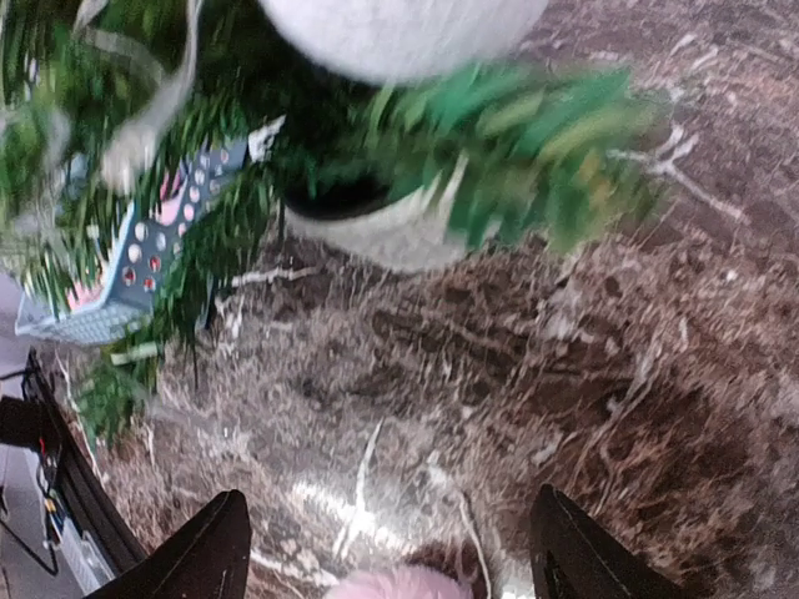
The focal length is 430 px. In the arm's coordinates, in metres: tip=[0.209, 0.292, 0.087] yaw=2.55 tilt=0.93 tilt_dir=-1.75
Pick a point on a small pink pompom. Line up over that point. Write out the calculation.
Small pink pompom: at (406, 580)
Where the gripper would land: (482, 492)
Offset right in the picture ~ -0.034 m
Offset up in the picture ~ -0.041 m
Picture right, in the arm's axes = (cos(yaw), sin(yaw)) = (cos(2.55), sin(2.55)) = (-0.830, 0.558)
Picture up, in the arm's axes = (-sin(yaw), cos(yaw)) = (-0.558, -0.830)
Move = offset right * picture right + offset up * picture up = -0.034 * (-0.830, 0.558) + (-0.041) * (-0.558, -0.830) = (0.051, 0.015) m
Goal = tip + move = (0.209, 0.292) + (0.051, 0.015) = (0.260, 0.307) m
Length of the move = sqrt(0.051**2 + 0.015**2) = 0.053 m
Lined up before moving (within 0.02 m)? 0.053 >= 0.02, so no
